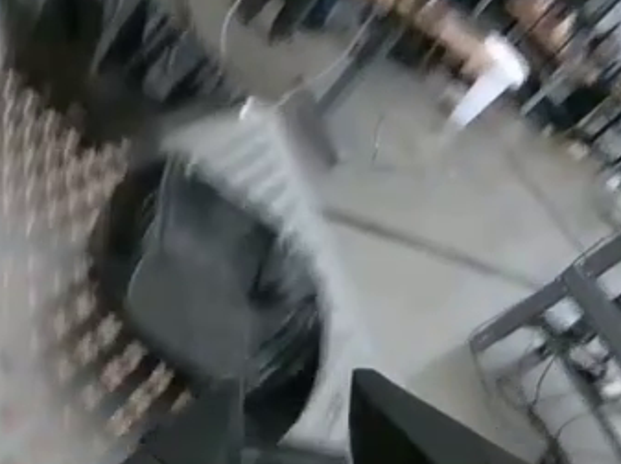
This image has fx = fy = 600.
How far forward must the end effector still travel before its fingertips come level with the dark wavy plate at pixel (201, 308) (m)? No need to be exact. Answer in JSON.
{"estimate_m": 0.08}
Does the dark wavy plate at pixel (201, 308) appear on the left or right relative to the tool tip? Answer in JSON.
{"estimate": "left"}
